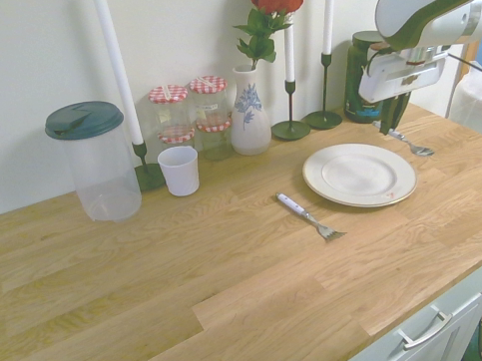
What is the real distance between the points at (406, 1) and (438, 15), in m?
0.050
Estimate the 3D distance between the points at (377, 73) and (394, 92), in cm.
7.4
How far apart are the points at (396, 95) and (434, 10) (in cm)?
26.3
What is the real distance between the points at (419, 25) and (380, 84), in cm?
18.4
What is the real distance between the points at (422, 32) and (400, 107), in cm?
25.6
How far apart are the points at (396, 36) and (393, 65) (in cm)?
14.5
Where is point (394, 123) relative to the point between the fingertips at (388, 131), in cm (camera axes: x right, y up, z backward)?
0.7, 1.3, 2.0
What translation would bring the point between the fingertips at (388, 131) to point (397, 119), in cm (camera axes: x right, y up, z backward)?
1.1, 2.0, 2.7
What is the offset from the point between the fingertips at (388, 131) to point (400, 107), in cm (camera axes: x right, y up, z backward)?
1.2, 4.1, 4.6
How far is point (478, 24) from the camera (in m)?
0.565
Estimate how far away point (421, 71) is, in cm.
75.0
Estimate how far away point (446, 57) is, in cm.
74.9
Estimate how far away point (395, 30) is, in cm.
54.9
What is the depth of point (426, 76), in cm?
76.4
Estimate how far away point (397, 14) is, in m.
0.537
